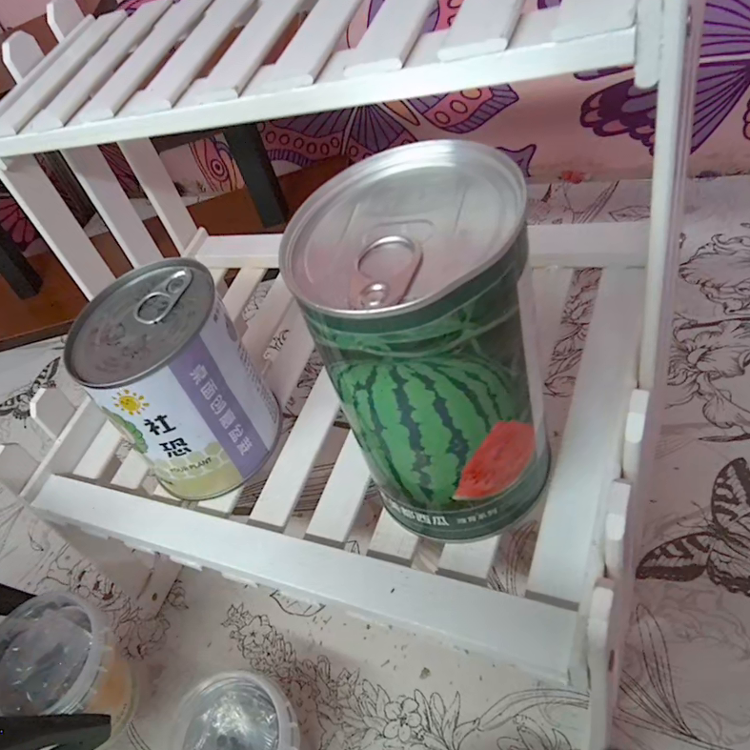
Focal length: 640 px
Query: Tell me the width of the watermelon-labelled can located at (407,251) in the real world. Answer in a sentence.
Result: The width of the watermelon-labelled can located at (407,251) is 62mm.
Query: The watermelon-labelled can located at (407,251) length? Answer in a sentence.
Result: At full length, the watermelon-labelled can located at (407,251) measures close to 133mm.
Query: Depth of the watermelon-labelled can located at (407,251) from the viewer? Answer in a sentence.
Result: From where the picture was taken, the watermelon-labelled can located at (407,251) is about 191mm away.
